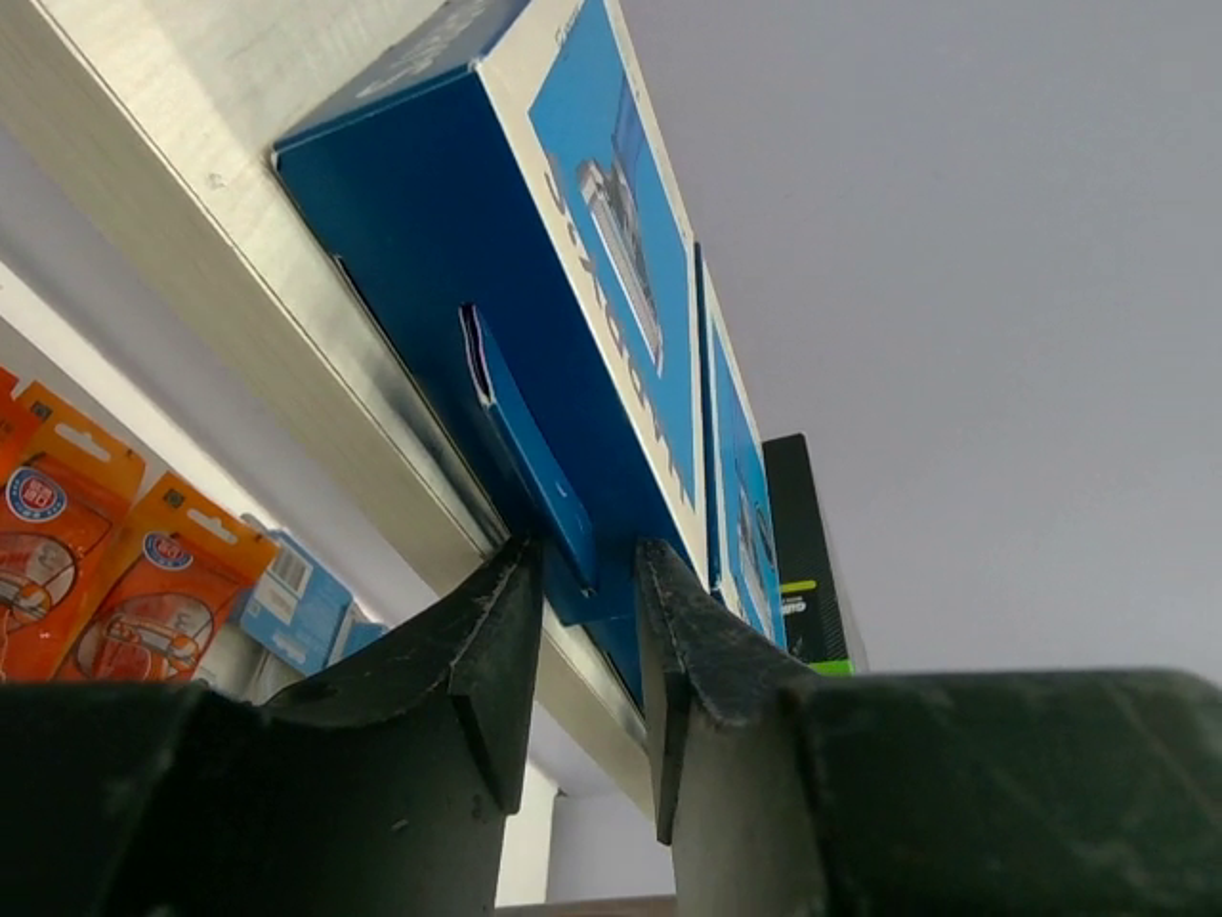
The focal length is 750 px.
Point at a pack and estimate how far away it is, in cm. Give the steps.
Position in the image: (184, 564)
Edges: (104, 567), (211, 641)
Size in the image = √((211 − 104)² + (641 − 567)²) = 130 px
Actual size ≈ 6.0 cm
Depth = focal length × actual size ÷ size in the image = 750 × 6.0 ÷ 130 = 34.6 cm
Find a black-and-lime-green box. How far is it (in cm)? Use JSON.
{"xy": [821, 629], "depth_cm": 27.8}
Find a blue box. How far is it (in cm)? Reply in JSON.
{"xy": [298, 602], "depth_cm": 45.2}
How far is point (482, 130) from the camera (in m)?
0.098
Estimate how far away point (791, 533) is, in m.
0.312
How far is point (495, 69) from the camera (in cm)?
10.0
